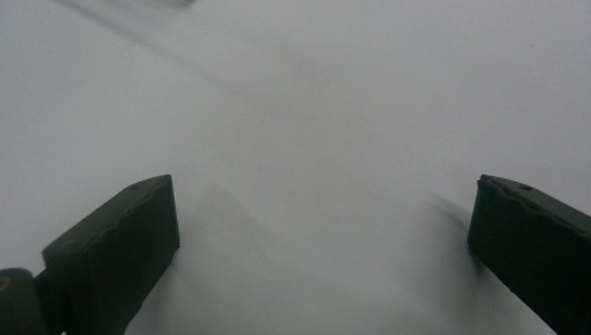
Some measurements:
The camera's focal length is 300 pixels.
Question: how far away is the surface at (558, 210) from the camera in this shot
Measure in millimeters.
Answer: 65 mm or so.

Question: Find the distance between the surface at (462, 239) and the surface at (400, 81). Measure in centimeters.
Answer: Estimated: 6.5 cm.

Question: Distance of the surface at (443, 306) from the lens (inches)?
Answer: Its depth is about 3.6 in.

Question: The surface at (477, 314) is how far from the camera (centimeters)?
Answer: Looks like 9.0 cm.

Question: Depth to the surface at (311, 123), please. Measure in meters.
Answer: I'd say 0.116 m.

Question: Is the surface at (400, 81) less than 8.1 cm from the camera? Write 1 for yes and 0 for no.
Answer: 0

